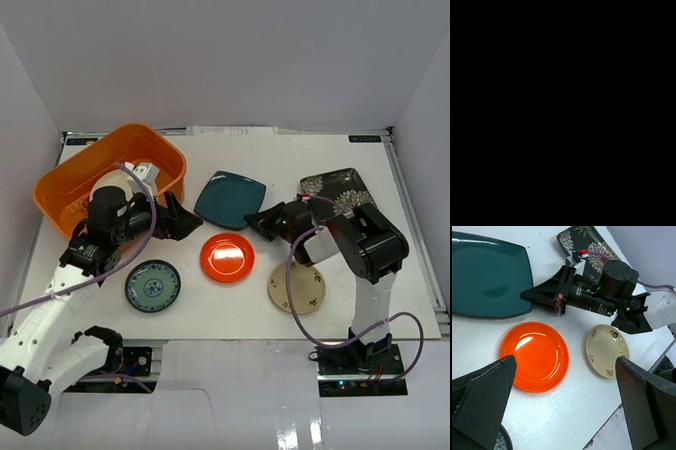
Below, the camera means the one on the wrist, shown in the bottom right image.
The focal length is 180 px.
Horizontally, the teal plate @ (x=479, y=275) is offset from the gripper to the left.
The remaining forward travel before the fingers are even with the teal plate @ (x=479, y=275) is 26.2 centimeters.
